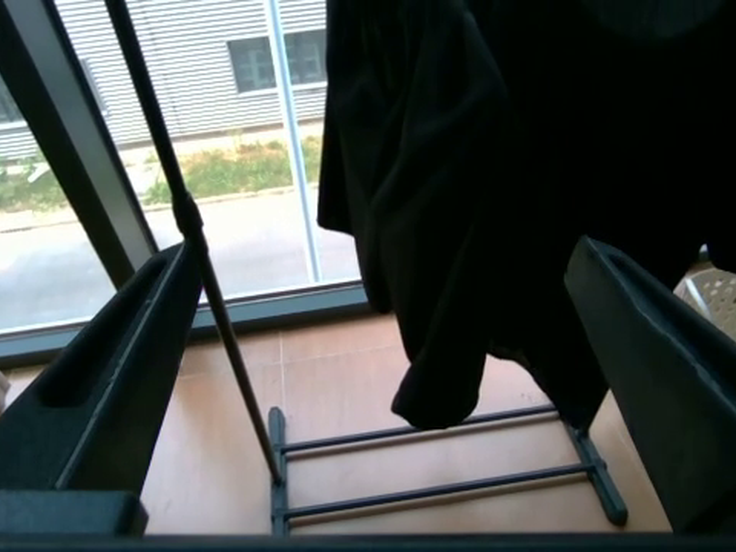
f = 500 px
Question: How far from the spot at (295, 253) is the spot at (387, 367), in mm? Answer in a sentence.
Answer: The distance from the spot at (387, 367) to the spot at (295, 253) is 493 millimeters.

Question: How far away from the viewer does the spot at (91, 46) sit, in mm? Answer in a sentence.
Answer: The depth of the spot at (91, 46) is 793 millimeters.

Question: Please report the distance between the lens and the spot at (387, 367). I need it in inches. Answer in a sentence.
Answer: Seen from the camera, the spot at (387, 367) lies at a depth of 60.9 inches.

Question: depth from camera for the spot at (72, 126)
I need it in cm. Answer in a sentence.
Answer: In camera coordinates, the spot at (72, 126) has a depth of 74.0 centimeters.

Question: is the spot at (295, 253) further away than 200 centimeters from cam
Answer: Nope.

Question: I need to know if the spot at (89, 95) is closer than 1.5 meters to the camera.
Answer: Yep.

